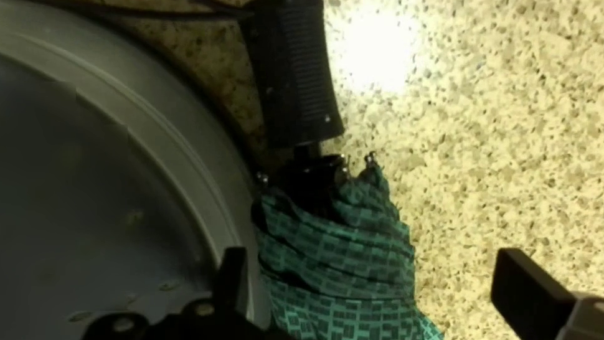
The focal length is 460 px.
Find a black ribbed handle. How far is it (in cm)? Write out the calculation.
Position in the image: (283, 29)
Opposite edges: (255, 75), (328, 63)
Apparent span = √((328 - 255)² + (75 - 63)²) = 74 px
Physical span ≈ 2.8 cm
Depth = focal length · physical span / apparent span = 460 · 2.8 / 74 = 17.4 cm
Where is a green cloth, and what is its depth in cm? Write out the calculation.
Position in the image: (338, 266)
Opposite edges: (270, 296), (414, 256)
Apparent span = √((414 - 270)² + (296 - 256)²) = 149 px
Physical span ≈ 6.4 cm
Depth = focal length · physical span / apparent span = 460 · 6.4 / 149 = 19.8 cm
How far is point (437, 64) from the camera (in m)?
0.22
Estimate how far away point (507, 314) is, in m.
0.15
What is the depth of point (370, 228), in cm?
18.1
